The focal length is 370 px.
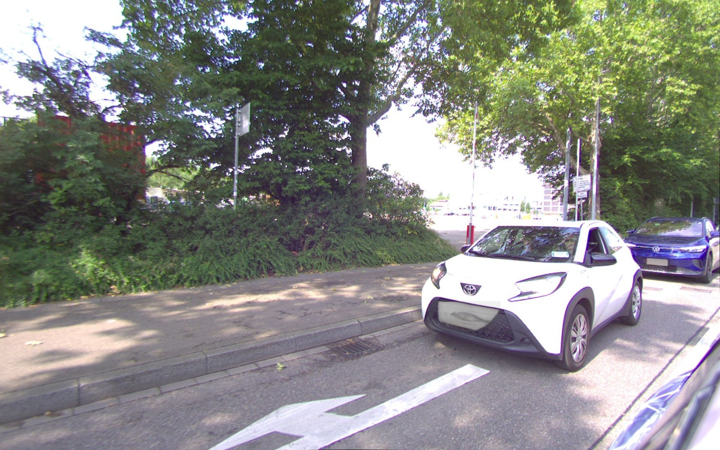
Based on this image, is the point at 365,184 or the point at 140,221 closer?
the point at 140,221

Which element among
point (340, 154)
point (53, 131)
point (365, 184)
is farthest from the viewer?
point (365, 184)

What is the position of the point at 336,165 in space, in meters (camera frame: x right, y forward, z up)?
(-0.48, 9.54, 1.36)

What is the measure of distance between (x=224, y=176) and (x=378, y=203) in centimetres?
448

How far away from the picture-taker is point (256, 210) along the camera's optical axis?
345 inches

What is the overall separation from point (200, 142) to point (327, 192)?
10.2 feet

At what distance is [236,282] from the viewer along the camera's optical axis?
6.94 m

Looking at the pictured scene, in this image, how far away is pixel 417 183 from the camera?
1131cm

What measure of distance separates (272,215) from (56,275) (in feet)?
14.5

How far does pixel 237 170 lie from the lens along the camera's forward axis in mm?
7883

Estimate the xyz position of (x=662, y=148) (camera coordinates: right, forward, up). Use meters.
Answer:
(18.51, 22.43, 4.18)

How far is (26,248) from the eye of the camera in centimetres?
575

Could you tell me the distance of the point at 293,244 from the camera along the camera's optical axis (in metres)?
8.50

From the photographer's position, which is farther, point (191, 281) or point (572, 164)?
point (572, 164)

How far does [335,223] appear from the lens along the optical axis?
913 cm

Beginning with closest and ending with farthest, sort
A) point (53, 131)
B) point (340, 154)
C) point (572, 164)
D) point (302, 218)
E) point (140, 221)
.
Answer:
point (53, 131), point (140, 221), point (302, 218), point (340, 154), point (572, 164)

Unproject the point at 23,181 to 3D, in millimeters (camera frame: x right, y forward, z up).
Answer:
(-5015, 5627, 573)

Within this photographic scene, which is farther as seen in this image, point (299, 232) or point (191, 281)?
point (299, 232)

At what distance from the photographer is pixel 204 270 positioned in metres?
6.77

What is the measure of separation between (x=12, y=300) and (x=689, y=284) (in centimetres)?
1293

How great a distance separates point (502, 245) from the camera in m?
5.87

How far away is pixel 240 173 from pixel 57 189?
3404 mm

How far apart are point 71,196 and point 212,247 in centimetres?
230
